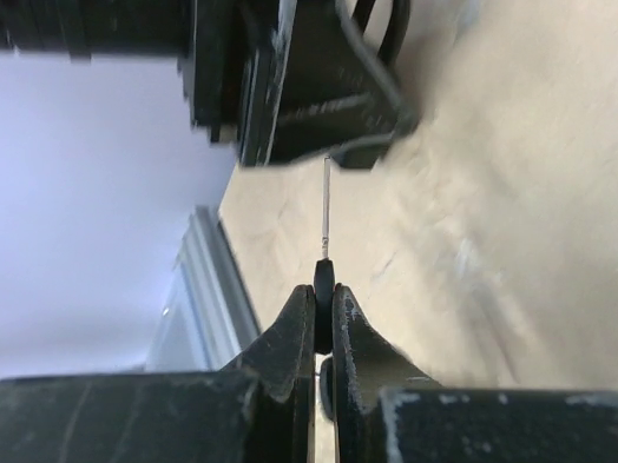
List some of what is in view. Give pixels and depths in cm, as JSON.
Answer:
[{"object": "key", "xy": [323, 290], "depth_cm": 13.4}]

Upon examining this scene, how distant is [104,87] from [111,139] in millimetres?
47

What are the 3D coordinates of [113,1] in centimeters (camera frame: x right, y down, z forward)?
(-5.9, -6.9, 14.3)

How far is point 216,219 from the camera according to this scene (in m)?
0.475

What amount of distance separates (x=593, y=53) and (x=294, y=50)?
0.100m

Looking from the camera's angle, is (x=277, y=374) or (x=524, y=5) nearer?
(x=277, y=374)

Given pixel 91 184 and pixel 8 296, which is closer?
pixel 91 184

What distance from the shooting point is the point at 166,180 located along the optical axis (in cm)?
44.0

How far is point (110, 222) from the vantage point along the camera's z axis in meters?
0.450

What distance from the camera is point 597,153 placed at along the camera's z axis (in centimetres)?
14.8

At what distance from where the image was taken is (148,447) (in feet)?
0.103

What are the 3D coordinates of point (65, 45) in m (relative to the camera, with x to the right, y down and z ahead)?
(-0.077, -0.059, 0.150)

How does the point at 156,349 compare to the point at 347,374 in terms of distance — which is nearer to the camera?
the point at 347,374

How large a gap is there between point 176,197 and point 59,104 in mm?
134

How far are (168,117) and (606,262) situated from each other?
34.4 centimetres

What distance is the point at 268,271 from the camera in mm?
346

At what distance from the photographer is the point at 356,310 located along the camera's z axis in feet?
0.391

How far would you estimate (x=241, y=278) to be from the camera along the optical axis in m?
0.399
